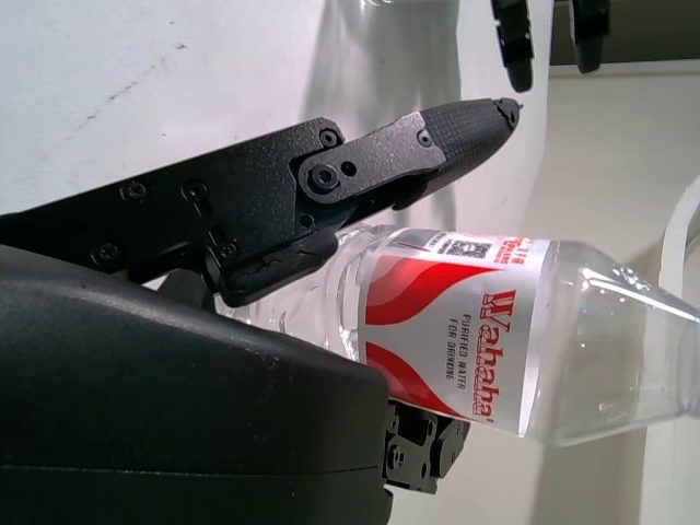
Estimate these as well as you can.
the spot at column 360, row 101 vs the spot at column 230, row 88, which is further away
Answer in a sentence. The spot at column 360, row 101 is more distant.
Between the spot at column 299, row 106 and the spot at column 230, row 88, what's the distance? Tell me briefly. Roughly 4.2 centimeters.
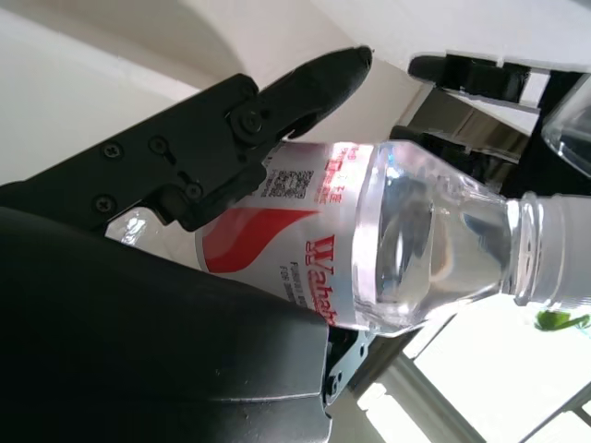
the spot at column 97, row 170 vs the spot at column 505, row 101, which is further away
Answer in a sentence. The spot at column 505, row 101 is more distant.
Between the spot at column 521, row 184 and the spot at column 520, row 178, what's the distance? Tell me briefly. Roughly 0.3 centimeters.
